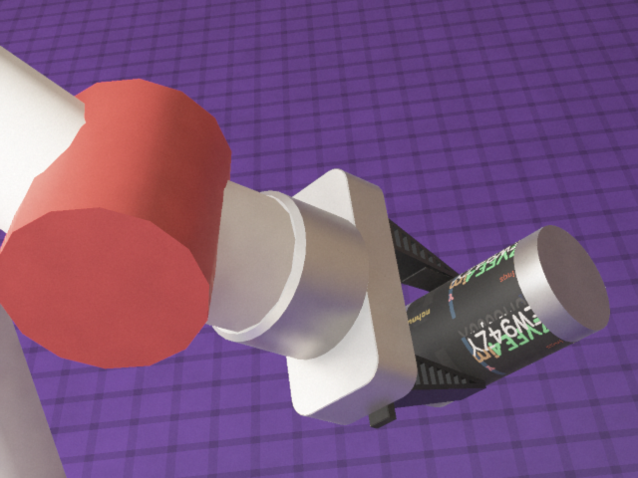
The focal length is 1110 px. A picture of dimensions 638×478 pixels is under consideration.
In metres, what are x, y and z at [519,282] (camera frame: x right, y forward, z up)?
(0.102, 0.562, -0.022)

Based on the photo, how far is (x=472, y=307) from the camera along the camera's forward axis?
580 mm

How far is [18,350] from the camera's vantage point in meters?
0.643

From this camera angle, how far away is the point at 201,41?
1.688 m

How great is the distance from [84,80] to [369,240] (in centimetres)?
117.6

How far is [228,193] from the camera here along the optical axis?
1.581 feet

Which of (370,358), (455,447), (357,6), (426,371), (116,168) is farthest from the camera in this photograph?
(357,6)

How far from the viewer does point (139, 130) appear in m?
0.455

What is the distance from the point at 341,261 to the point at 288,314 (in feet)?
0.118

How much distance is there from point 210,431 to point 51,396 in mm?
181

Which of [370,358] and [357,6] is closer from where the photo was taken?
[370,358]

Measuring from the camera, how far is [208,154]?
1.553 feet

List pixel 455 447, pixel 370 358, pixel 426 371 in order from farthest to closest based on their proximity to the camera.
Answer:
pixel 455 447 → pixel 426 371 → pixel 370 358

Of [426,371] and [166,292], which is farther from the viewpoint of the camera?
[426,371]

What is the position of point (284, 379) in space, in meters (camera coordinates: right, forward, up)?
(-0.034, 1.111, -0.141)

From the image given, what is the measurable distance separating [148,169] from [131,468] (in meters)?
0.662

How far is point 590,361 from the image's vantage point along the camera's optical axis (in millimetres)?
1081

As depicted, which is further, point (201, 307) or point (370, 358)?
point (370, 358)

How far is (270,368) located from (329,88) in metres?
0.539

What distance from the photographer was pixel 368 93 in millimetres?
1516

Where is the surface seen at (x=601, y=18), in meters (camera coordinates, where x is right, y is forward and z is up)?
(0.407, 1.600, 0.318)

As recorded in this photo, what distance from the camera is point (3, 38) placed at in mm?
1774

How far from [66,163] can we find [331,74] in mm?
1153
